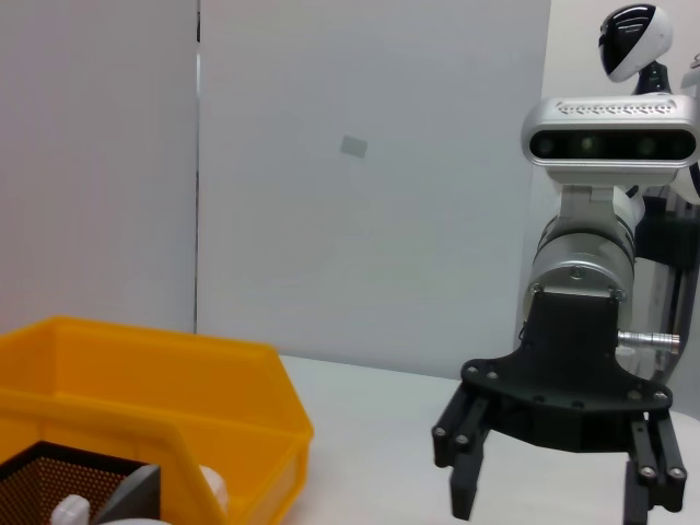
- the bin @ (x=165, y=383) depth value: 19.8 inches.
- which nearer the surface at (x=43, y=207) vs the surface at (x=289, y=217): The surface at (x=43, y=207).
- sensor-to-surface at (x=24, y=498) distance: 13.2 inches.
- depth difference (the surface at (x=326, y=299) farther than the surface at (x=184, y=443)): 18.7 inches.
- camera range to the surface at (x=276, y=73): 31.2 inches.
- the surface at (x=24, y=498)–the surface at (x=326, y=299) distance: 20.2 inches.
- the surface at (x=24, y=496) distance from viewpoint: 13.2 inches.
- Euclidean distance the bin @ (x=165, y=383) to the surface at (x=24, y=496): 6.7 inches.
